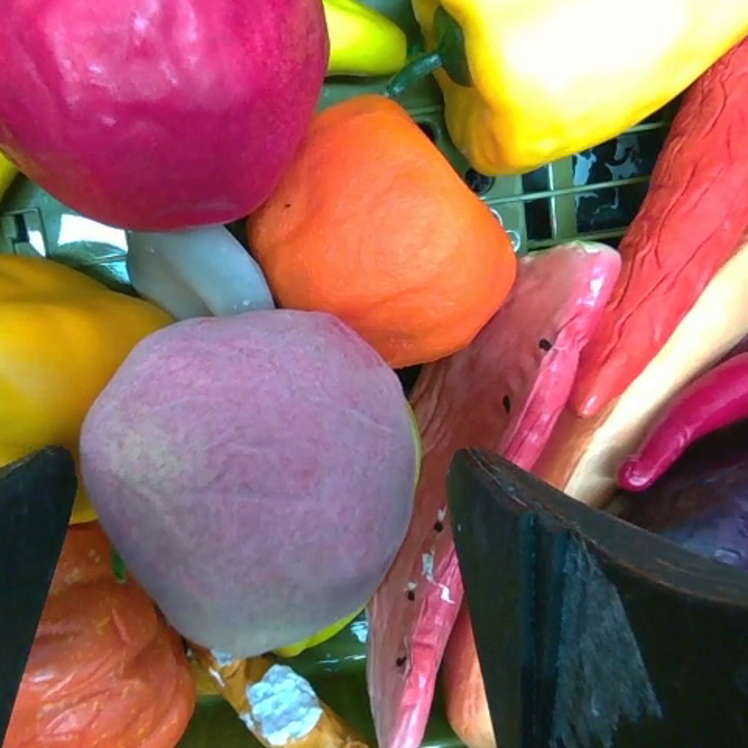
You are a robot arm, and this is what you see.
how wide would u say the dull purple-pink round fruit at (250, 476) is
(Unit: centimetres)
6.6
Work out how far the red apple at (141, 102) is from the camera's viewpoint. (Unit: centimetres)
11.6
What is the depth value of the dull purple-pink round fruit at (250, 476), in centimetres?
12.1
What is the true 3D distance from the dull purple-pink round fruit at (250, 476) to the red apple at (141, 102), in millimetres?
68
